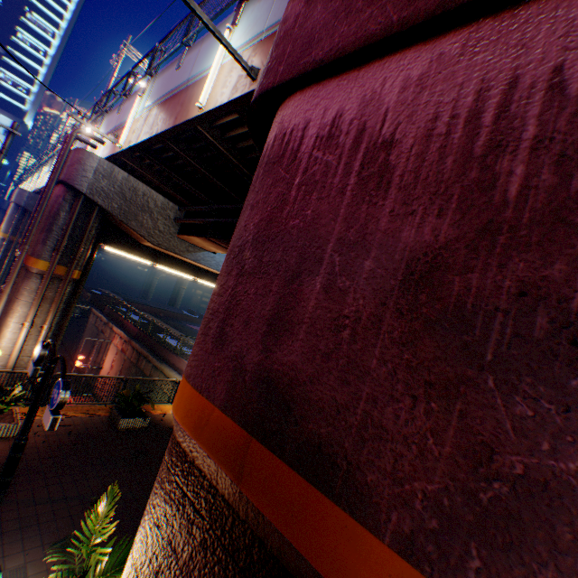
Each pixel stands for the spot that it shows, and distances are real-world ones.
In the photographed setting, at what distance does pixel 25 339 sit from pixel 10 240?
22168 mm

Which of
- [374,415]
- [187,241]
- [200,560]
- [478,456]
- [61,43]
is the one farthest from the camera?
[61,43]

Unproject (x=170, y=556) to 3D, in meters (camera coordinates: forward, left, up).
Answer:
(2.13, 0.88, -1.98)

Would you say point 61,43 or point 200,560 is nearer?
point 200,560

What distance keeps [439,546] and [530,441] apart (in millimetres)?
558

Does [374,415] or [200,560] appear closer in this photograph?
[374,415]

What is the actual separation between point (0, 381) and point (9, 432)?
2.94 meters

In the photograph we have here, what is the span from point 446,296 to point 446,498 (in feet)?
2.81

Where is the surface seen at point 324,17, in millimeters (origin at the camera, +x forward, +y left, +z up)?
(2600, -321, 2441)

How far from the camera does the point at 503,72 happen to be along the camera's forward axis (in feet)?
5.02

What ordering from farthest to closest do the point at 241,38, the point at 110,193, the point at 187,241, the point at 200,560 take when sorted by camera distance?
the point at 187,241
the point at 110,193
the point at 241,38
the point at 200,560

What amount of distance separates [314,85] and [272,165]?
78 centimetres

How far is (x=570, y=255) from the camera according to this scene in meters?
1.16

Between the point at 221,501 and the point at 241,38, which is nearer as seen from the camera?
the point at 221,501

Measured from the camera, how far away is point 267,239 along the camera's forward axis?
236 centimetres

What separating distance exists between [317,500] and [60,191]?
13139 millimetres

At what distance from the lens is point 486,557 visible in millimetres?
1065

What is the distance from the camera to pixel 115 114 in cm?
1165

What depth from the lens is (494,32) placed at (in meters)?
1.62

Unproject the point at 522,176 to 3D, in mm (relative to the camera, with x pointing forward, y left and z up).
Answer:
(1339, -1082, 521)

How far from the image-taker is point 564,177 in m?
1.24

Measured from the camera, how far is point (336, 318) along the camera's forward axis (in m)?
1.75

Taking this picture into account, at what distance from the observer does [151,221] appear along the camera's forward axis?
12031mm
